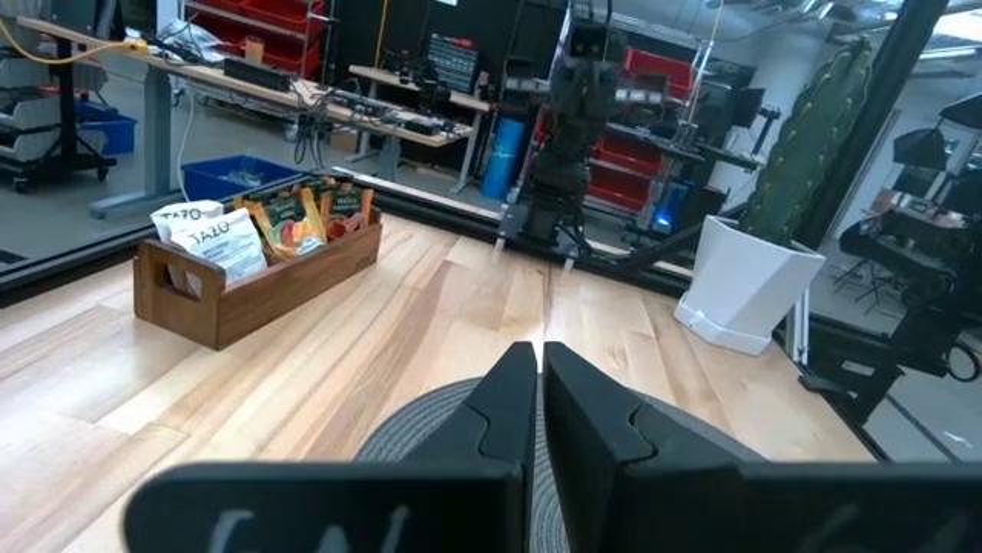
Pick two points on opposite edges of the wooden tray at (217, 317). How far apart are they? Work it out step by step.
True span ≈ 20.4 cm
Edges: (133, 301), (357, 272)
Apparent span = √((357 - 133)² + (301 - 272)²) = 226 px
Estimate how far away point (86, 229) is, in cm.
224.7
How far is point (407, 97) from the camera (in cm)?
451.8
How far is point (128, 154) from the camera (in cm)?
319.7
